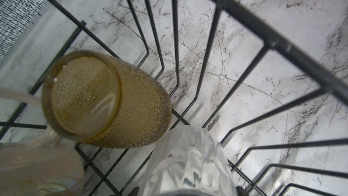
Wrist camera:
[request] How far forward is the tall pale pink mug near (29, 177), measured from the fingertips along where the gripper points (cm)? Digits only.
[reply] 1.3
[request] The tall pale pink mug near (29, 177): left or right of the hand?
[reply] left
